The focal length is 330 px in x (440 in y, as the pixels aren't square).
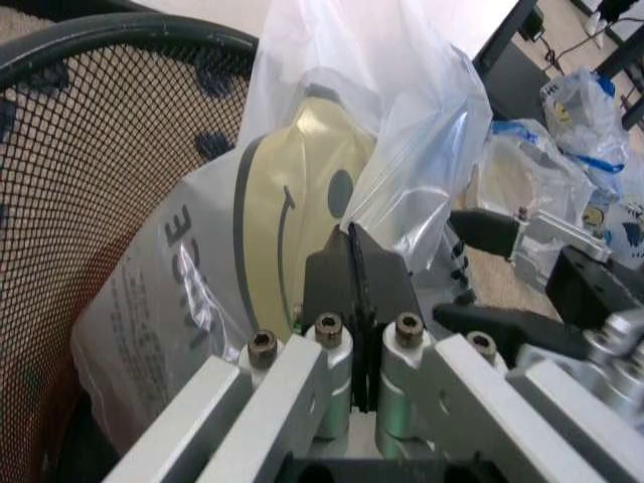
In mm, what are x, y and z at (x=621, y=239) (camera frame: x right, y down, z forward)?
(760, -13, 829)

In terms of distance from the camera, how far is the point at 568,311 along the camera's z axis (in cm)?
19.1

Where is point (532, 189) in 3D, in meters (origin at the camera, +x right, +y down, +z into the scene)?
(0.455, -0.092, 0.703)

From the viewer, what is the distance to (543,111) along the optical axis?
1.058 metres

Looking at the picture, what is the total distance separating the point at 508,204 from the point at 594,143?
0.431 metres

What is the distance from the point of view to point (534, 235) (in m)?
0.226

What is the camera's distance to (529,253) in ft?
0.750

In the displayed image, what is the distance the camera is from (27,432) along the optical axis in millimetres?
273

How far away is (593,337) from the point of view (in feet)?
0.535

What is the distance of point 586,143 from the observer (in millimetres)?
914

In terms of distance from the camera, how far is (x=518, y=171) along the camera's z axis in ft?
2.330

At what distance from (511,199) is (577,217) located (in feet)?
0.416

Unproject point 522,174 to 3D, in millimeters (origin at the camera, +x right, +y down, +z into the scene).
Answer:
(436, -117, 708)

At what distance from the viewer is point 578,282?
0.187 m

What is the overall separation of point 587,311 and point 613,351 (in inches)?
1.03
